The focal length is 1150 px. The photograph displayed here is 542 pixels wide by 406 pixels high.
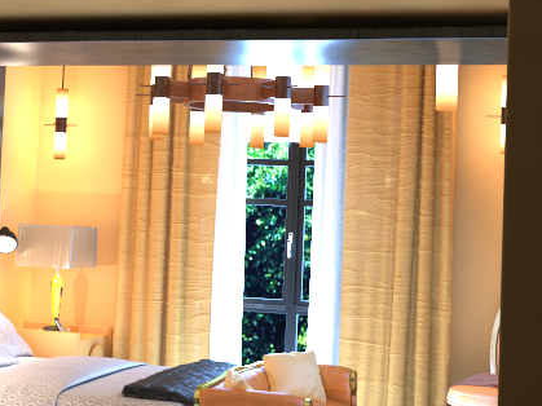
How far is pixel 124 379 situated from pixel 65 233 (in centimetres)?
171

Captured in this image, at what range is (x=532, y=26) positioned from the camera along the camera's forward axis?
3271mm

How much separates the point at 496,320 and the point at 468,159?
43.9 inches

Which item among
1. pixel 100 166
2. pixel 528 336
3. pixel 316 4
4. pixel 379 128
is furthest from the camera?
pixel 100 166

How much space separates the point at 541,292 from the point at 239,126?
5253 millimetres

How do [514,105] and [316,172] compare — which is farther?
[316,172]

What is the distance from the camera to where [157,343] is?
327 inches

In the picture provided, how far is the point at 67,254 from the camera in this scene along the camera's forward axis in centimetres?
797

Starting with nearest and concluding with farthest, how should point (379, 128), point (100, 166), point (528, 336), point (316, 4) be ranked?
1. point (528, 336)
2. point (316, 4)
3. point (379, 128)
4. point (100, 166)

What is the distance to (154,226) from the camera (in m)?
8.32

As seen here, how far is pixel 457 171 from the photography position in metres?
8.07

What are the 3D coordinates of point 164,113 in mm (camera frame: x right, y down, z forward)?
(-577, -489, 6196)

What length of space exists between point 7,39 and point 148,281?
14.0 ft

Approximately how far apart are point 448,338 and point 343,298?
77cm

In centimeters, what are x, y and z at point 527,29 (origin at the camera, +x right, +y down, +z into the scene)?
(72, -49, 327)

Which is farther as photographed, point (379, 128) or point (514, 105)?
point (379, 128)

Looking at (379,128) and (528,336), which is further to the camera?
(379,128)

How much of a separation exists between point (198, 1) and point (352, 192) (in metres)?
4.36

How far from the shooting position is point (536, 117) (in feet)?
10.7

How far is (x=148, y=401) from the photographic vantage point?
6018 millimetres

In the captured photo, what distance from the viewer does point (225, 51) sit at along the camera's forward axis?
14.1 ft

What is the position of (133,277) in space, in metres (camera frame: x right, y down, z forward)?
(-1.01, 0.54, 8.37)

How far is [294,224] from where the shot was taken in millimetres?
8552
